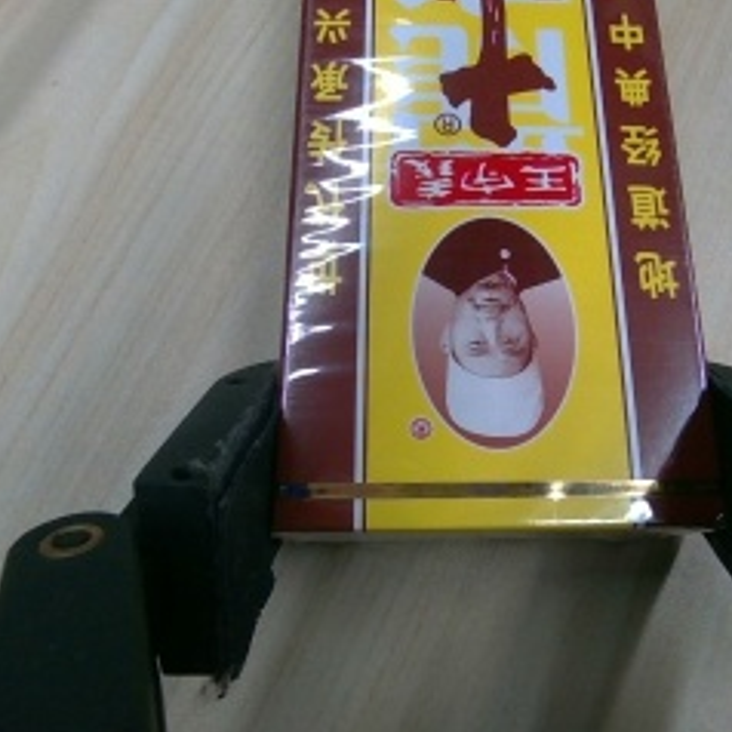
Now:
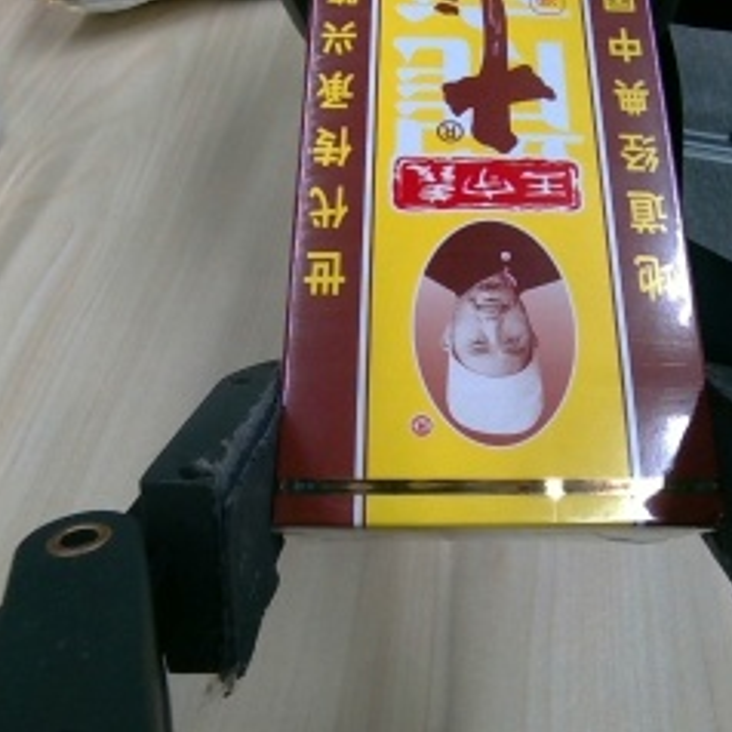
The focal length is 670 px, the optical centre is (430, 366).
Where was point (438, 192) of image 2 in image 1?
moved
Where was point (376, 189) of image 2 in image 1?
moved
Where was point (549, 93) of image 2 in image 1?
moved
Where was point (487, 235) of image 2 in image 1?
moved
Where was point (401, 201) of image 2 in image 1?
moved
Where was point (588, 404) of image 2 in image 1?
moved
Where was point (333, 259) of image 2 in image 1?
moved
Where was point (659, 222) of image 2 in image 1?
moved
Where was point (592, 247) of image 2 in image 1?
moved
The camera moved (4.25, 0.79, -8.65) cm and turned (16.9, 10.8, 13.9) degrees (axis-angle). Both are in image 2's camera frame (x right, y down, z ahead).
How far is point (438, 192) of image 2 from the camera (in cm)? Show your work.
In image 1: it moved, so can't triangulate
Depth by eye ~ 9.1 cm
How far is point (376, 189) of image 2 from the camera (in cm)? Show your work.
In image 1: it moved, so can't triangulate
Depth by eye ~ 9.1 cm
